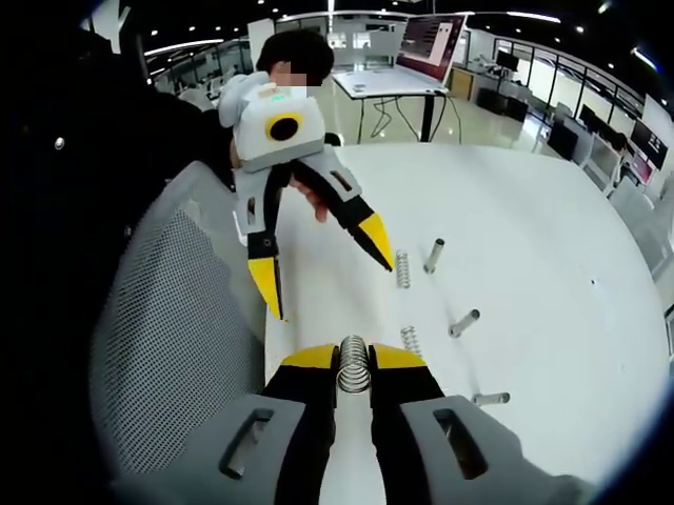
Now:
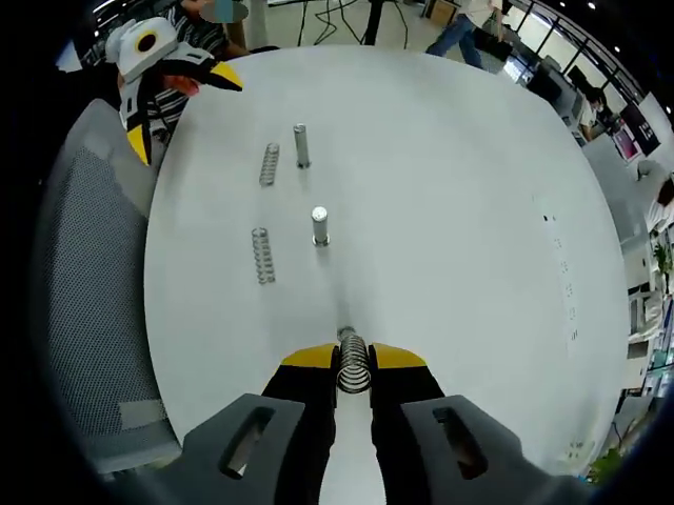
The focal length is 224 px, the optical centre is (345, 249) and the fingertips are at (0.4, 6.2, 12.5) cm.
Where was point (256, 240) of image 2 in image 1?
[407, 337]
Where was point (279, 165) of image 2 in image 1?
[410, 269]
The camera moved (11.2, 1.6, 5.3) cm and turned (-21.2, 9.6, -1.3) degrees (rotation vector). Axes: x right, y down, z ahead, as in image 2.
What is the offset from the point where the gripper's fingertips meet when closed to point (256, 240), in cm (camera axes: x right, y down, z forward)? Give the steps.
In image 1: (407, 337)
Lens distortion: too large to triangulate
Depth ≈ 20.9 cm
Right of the camera ≈ -8.8 cm
Down from the camera ≈ -0.9 cm
From the fingertips = (right, down, depth) - fingertips = (-8.8, -0.9, 20.9) - (0.4, 6.2, 12.5) = (-9.2, -7.1, 8.4) cm
If I closed now, would that point be between the fingertips? no
